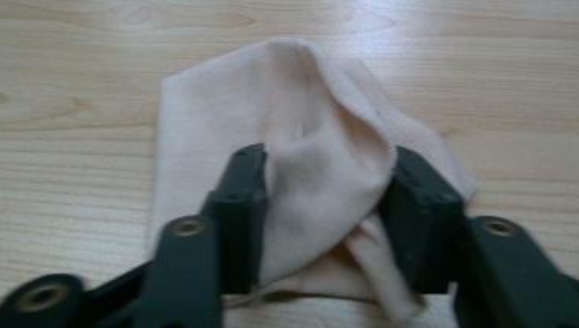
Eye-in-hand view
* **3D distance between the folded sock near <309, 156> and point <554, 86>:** 12.0 centimetres
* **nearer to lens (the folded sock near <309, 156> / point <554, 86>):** the folded sock near <309, 156>
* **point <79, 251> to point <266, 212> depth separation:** 2.9 centimetres
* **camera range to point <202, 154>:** 9.5 centimetres
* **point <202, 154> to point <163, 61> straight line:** 7.6 centimetres
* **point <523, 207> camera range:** 10.8 centimetres
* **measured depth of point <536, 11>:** 15.7 centimetres
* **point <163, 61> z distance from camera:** 14.9 centimetres
